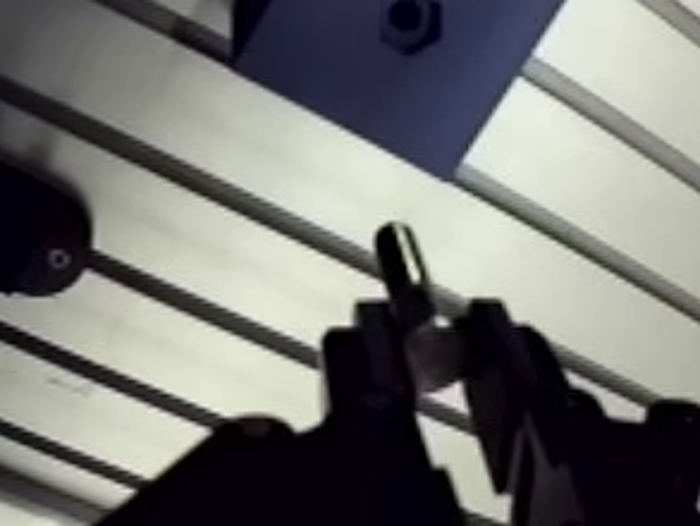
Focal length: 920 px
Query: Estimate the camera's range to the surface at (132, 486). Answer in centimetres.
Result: The camera is 41.6cm from the surface at (132, 486).
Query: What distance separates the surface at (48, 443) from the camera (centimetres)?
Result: 40.4cm.
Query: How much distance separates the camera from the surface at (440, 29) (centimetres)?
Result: That's 25.5cm.
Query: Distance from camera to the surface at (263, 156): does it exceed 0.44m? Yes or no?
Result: No.
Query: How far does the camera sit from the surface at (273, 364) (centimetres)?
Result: Close to 38.8cm.
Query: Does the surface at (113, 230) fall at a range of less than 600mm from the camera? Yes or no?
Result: Yes.
